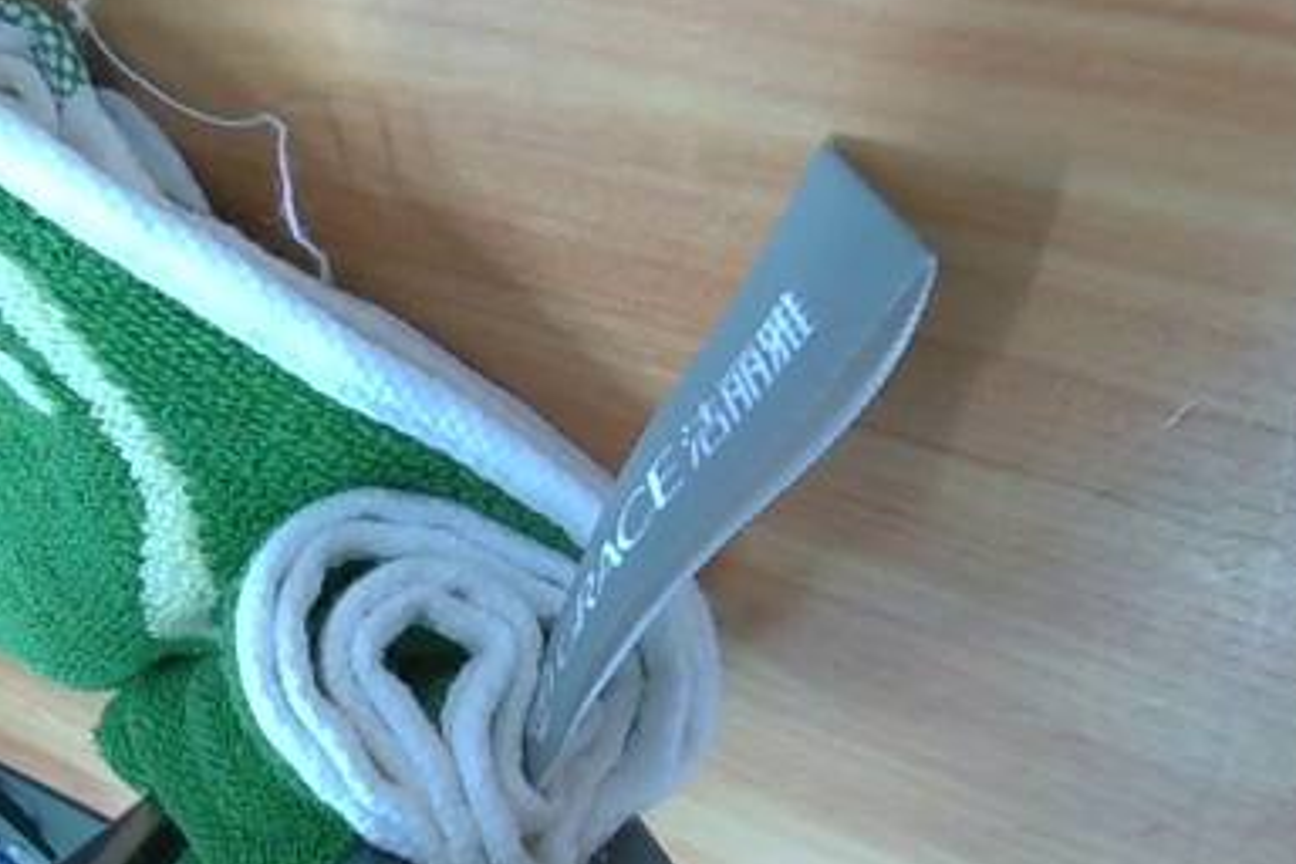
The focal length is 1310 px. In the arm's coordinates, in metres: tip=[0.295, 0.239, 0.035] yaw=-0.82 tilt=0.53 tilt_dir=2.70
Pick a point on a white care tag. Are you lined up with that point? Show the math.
White care tag: at (825, 315)
Where the gripper would land: (596, 652)
Offset right in the image ≈ 0.017 m
Offset up in the image ≈ 0.072 m
Image right, in the arm's axes = (cos(yaw), sin(yaw)) = (cos(-0.82), sin(-0.82)) = (0.682, -0.731)
Image up, in the arm's axes = (-sin(yaw), cos(yaw)) = (0.731, 0.682)
Move = offset right * image right + offset up * image up = 0.017 * (0.682, -0.731) + 0.072 * (0.731, 0.682) = (0.064, 0.037) m
Goal = tip + move = (0.295, 0.239) + (0.064, 0.037) = (0.359, 0.276) m
Length of the move = sqrt(0.064^2 + 0.037^2) = 0.074 m
Lined up (within 0.02 m)? 0.074 >= 0.02, so no
